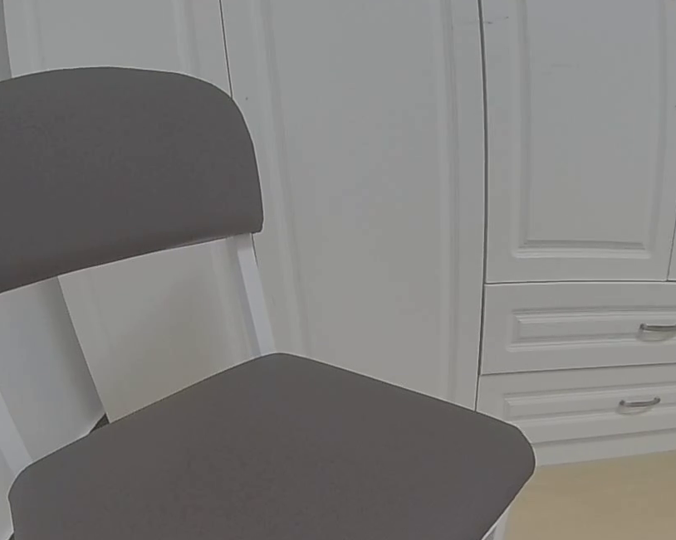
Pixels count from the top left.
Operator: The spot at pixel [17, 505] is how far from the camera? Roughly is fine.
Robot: 0.28 meters
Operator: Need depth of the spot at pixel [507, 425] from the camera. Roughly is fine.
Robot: 0.34 meters
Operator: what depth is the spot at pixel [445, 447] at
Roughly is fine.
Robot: 0.32 meters
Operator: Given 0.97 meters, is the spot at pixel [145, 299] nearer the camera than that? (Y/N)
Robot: Y
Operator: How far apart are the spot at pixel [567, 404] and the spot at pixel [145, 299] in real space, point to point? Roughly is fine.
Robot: 0.88 meters
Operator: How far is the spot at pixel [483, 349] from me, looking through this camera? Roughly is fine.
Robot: 0.80 meters
